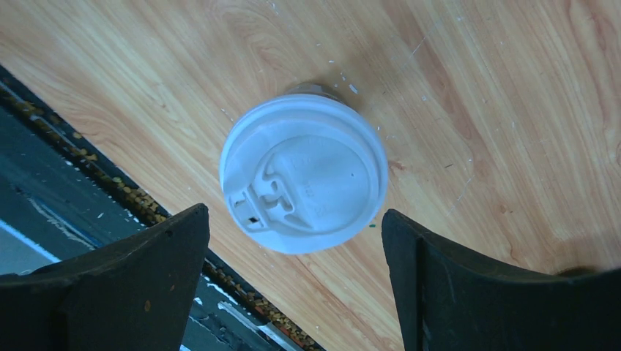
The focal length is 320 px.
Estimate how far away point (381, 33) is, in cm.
21.8
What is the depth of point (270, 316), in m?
0.400
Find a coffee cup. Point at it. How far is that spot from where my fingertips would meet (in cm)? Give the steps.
Where the fingertips would meet: at (294, 211), depth ≈ 14.9 cm
Coffee cup: at (303, 191), depth ≈ 16.1 cm
Forward = object depth − fingertip depth = 16.1 − 14.9 = 1.2 cm
Right of the fingertips ≈ 0.4 cm
Down from the fingertips ≈ -0.9 cm
Distance = √(forward² + right² + down²) = √(1.2² + 0.4² + (-0.9)²) = 1.6 cm
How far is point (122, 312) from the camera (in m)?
0.081
